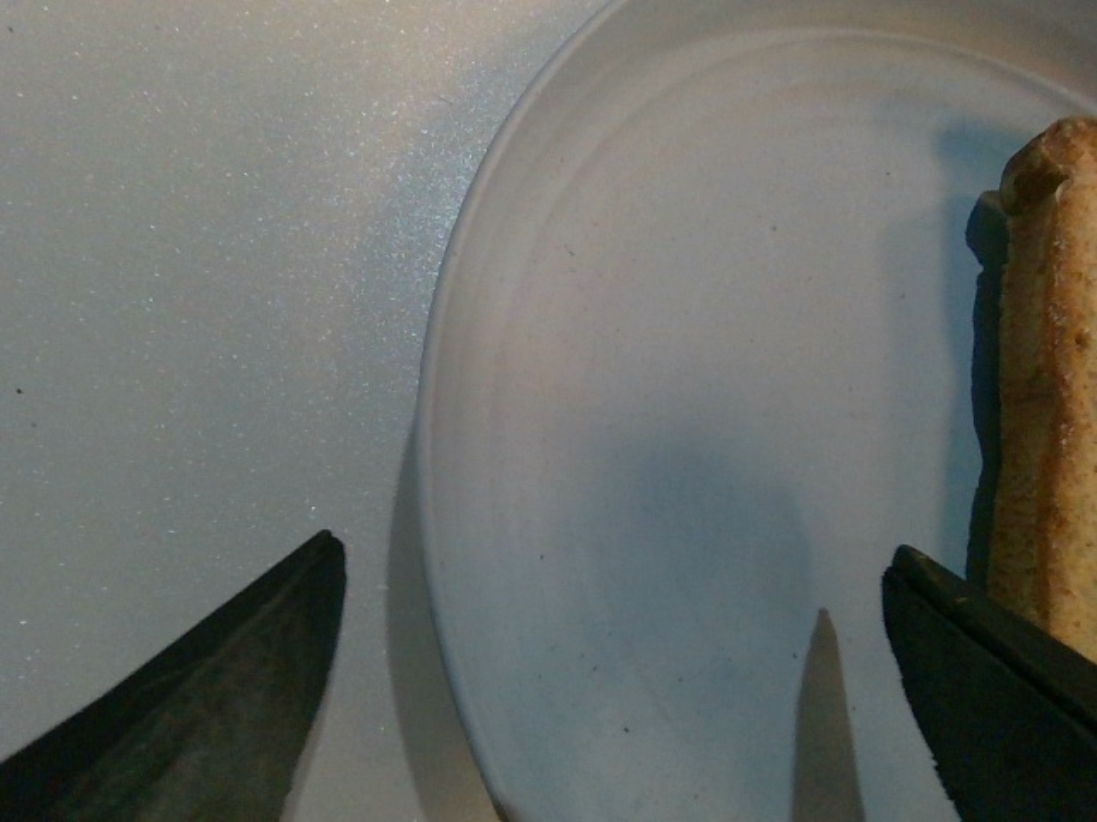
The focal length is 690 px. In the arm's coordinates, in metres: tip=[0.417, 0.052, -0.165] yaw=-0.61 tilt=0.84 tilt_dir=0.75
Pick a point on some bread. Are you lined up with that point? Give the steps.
Bread: pixel (1041, 574)
Going straight down, the gripper lands at: (594, 565)
Error right in the picture: about 0.067 m
Error up in the picture: about 0.000 m
Picture right, in the arm's axes = (cos(yaw), sin(yaw)) = (cos(-0.61), sin(-0.61)) = (0.820, -0.573)
Picture up, in the arm's axes = (-sin(yaw), cos(yaw)) = (0.573, 0.820)
Move = error right * picture right + error up * picture up = 0.067 * (0.820, -0.573) + 0.000 * (0.573, 0.820) = (0.055, -0.038) m
Target = tip + move = (0.417, 0.052) + (0.055, -0.038) = (0.472, 0.014) m
Length of the move = sqrt(0.055^2 + (-0.038)^2) = 0.067 m
Lined up (within 0.02 m)? 0.067 >= 0.02, so no
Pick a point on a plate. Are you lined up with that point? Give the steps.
Plate: pixel (695, 401)
Going straight down, the gripper lands at: (594, 565)
Error right in the picture: about 0.017 m
Error up in the picture: about 0.028 m
Picture right, in the arm's axes = (cos(yaw), sin(yaw)) = (cos(-0.61), sin(-0.61)) = (0.820, -0.573)
Picture up, in the arm's axes = (-sin(yaw), cos(yaw)) = (0.573, 0.820)
Move = error right * picture right + error up * picture up = 0.017 * (0.820, -0.573) + 0.028 * (0.573, 0.820) = (0.030, 0.013) m
Target = tip + move = (0.417, 0.052) + (0.030, 0.013) = (0.447, 0.065) m
Length of the move = sqrt(0.030^2 + 0.013^2) = 0.033 m
Lined up (within 0.02 m)? 0.033 >= 0.02, so no
